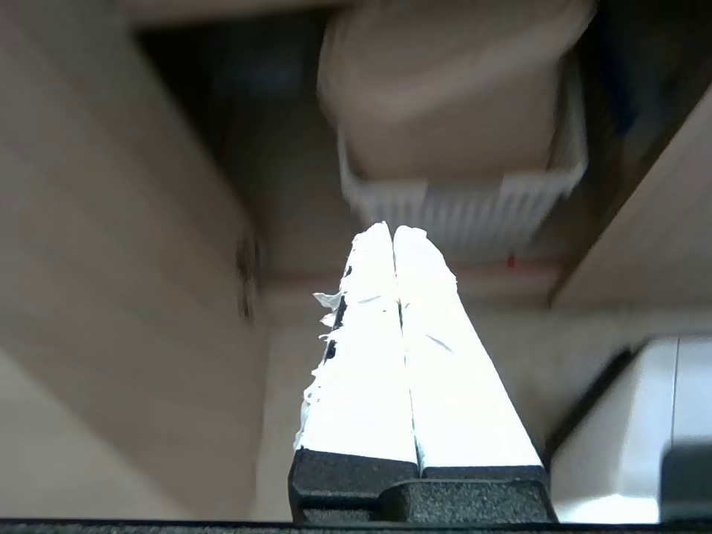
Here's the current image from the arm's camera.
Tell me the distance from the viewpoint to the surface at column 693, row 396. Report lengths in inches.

~17.3 in.

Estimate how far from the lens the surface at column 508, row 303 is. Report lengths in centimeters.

~73.3 cm.

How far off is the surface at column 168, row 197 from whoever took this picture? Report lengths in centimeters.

~43.2 cm.

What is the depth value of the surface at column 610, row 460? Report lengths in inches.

~17.3 in.

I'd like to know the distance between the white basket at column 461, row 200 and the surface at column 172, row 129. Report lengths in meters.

~0.310 m.

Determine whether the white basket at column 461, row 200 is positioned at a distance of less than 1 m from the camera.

Yes.

